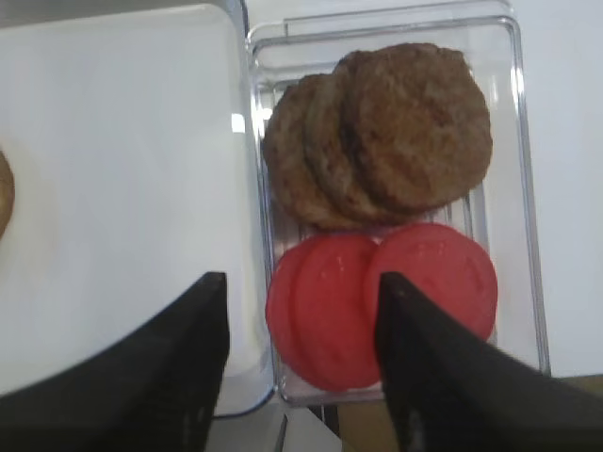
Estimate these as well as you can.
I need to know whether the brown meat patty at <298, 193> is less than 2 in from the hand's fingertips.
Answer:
Nope
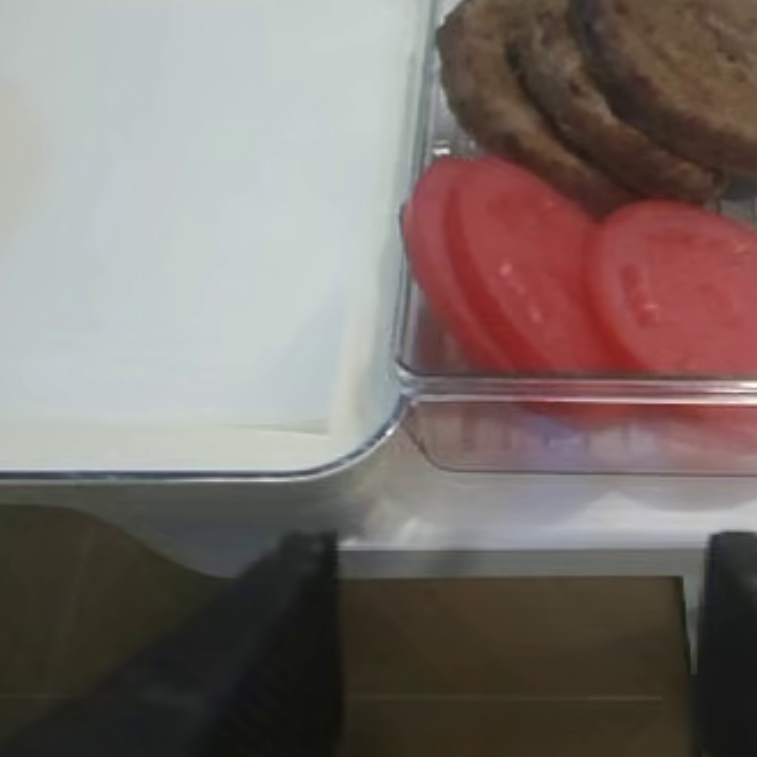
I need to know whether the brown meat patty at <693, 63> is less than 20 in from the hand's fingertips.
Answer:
Yep
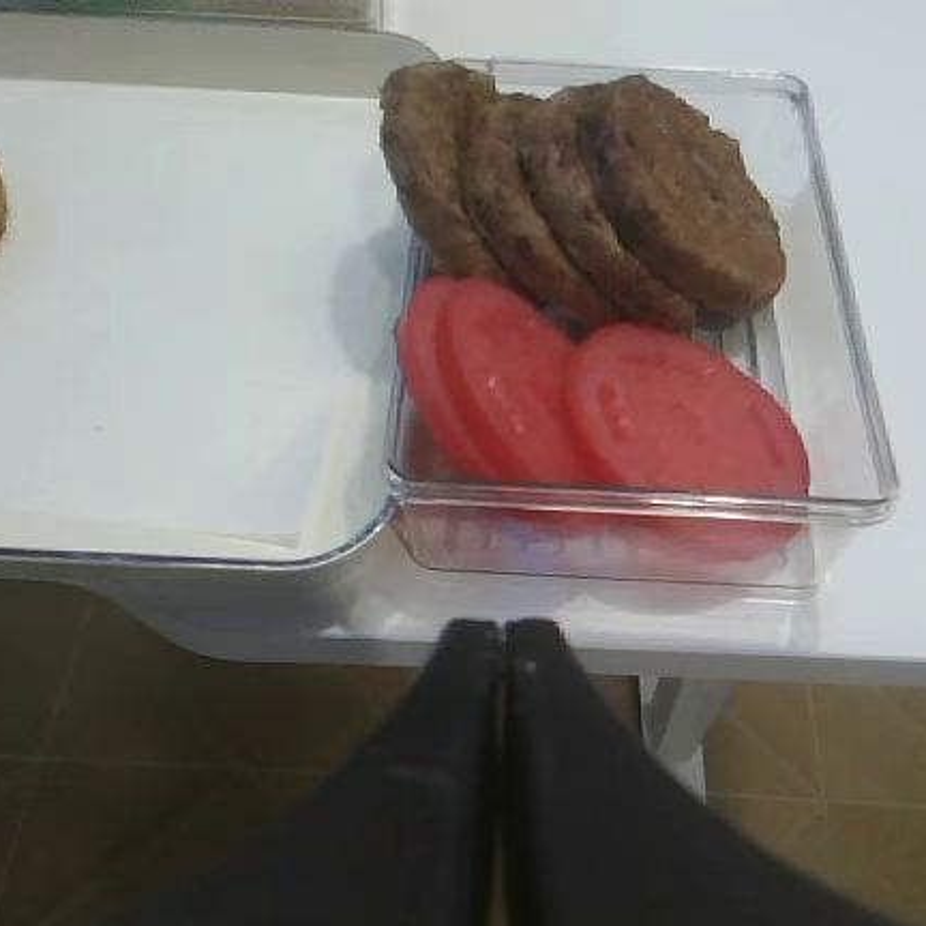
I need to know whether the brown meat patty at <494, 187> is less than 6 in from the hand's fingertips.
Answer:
Nope
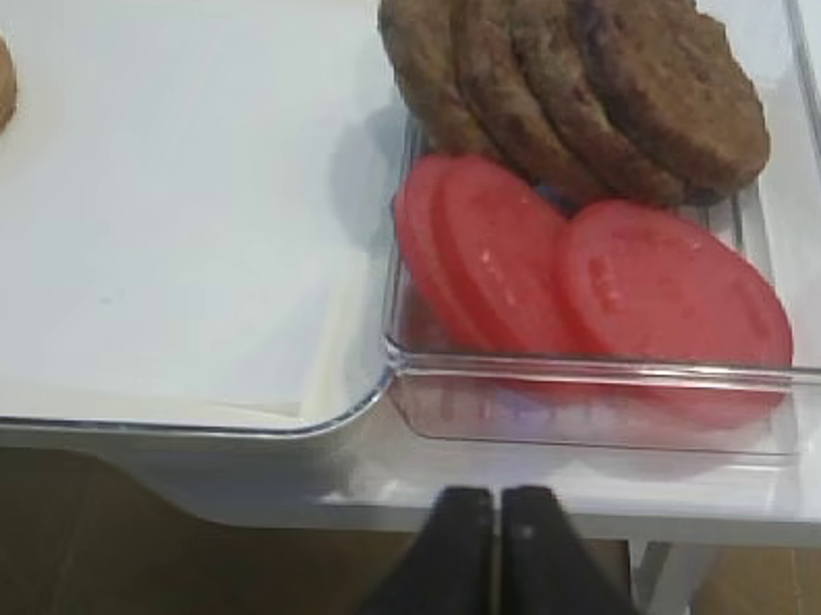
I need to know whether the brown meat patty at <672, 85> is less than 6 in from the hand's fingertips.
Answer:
Nope
